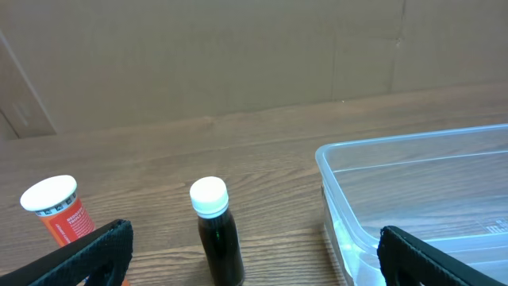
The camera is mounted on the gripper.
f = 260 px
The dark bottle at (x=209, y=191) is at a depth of 207 mm.
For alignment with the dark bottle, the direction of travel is left.
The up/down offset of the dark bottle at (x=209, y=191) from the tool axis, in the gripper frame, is 53 mm down.
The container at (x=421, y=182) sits 279 mm from the gripper's fingertips.
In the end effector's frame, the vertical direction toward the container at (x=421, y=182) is down.
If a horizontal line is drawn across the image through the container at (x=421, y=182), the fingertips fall below it.
